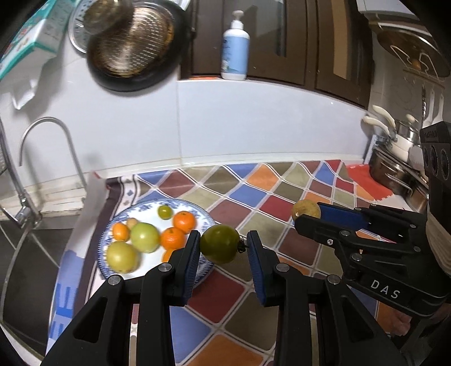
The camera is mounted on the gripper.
Operator: closest to cam between the blue-patterned plate and the colourful diamond-patterned cloth?
Robot: blue-patterned plate
Operator: Depth reading at the pump bottle? Give it in centimetres. No need to be exact. Leave out the unit.
Robot: 28
Operator: Would you say the dark green round fruit is wider than 1.3 cm?
Robot: Yes.
